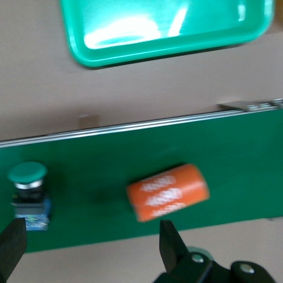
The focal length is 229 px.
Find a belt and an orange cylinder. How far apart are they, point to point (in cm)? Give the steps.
Belt: at (96, 171), depth ≈ 27.6 cm
Orange cylinder: at (168, 191), depth ≈ 26.1 cm
Difference in the image plane ≈ 8.5 cm
Depth difference = 27.6 − 26.1 = 1.5 cm
Total distance = √(difference in the image plane² + depth difference²) = √(8.5² + 1.5²) = 8.6 cm
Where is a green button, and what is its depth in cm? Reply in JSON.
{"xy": [28, 188], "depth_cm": 25.7}
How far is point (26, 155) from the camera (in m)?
0.27
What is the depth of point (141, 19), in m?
0.29
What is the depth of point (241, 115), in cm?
26.6
